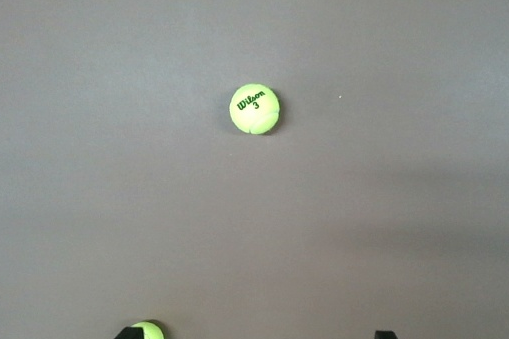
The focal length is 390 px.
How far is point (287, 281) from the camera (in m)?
0.63
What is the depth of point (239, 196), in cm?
60.2
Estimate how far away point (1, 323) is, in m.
0.68
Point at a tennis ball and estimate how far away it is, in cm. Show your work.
Position in the image: (255, 102)
Endpoints: (229, 109), (279, 109)
Apparent size = 279 - 229 = 50 px
Actual size ≈ 6.8 cm
Distance = focal length × actual size / apparent size = 390 × 6.8 / 50 = 53.0 cm
